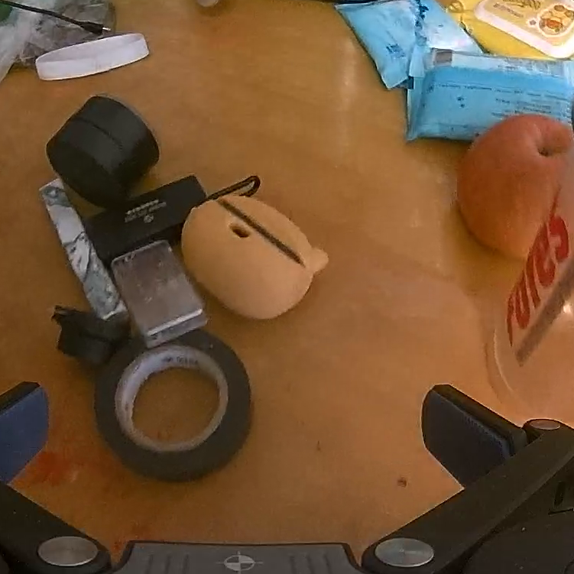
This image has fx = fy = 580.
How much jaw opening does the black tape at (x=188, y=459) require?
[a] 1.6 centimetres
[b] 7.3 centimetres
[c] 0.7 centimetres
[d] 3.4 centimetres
b
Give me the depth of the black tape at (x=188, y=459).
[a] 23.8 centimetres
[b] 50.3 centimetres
a
